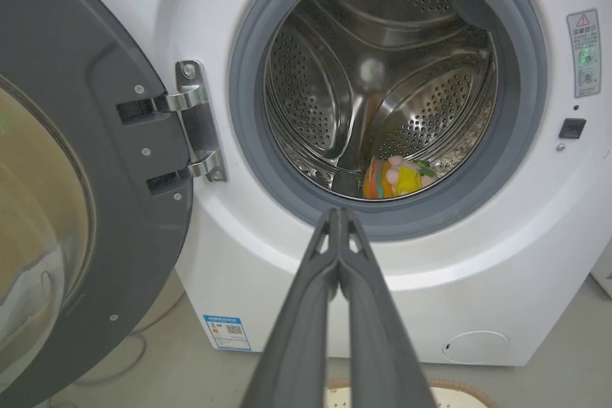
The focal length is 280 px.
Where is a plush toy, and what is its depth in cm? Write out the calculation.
Pixel: (396, 177)
Edge pixels: (364, 179), (435, 173)
Apparent size = sqrt((435 - 364)^2 + (179 - 173)^2) = 71 px
Physical size ≈ 15.1 cm
Depth = focal length * physical size / apparent size = 280 * 15.1 / 71 = 59.5 cm
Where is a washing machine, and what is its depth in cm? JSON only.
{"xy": [192, 118], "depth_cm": 31.7}
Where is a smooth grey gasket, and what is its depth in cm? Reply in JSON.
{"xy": [406, 217], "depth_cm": 40.1}
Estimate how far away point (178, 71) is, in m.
0.292
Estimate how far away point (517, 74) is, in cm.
27.9
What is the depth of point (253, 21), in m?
0.268
